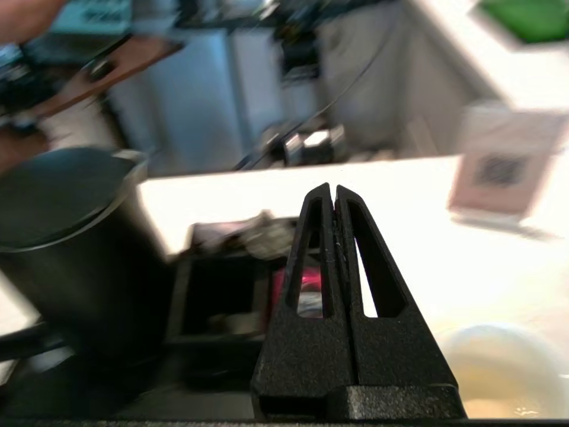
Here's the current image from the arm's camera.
how far is the blurred pale pouch located at (261,231) from the spot at pixel (288,107) in real life
I need it in centimetres.
=> around 128.9 cm
How far back from the lens is the cup located at (504,374)? I need it in centimetres.
=> around 29.5 cm
I want to know how far the blurred pale pouch located at (261,231) is from the camera. I need it in centimetres.
=> around 37.1 cm
If I drew a straight line from the matte-black kettle located at (56,236) to the cup located at (504,374), how long would it be? I need it in centimetres.
=> around 36.0 cm
Seen from the camera, which is farther off, the spot at pixel (301,91) or the black compartment box located at (216,284)?
=> the spot at pixel (301,91)
